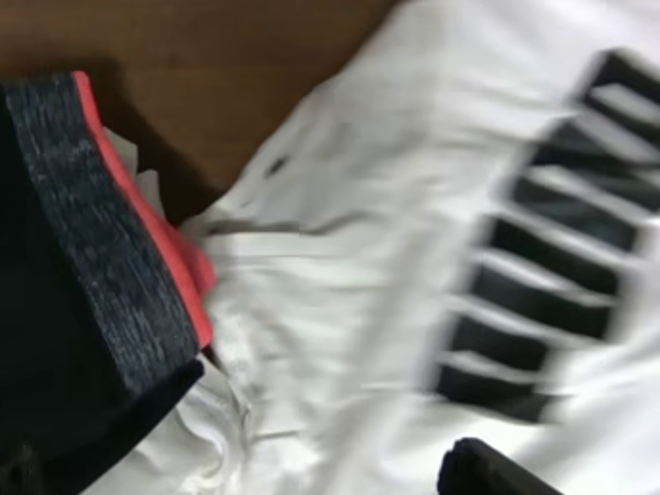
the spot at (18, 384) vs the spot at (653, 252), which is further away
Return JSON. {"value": "spot at (653, 252)"}
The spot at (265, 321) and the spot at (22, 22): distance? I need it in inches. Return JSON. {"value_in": 9.6}
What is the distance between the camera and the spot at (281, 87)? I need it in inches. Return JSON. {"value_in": 14.6}
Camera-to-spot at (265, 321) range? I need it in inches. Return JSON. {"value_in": 13.7}
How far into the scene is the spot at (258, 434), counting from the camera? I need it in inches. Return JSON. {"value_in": 13.3}
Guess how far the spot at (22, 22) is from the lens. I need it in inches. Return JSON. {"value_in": 14.6}
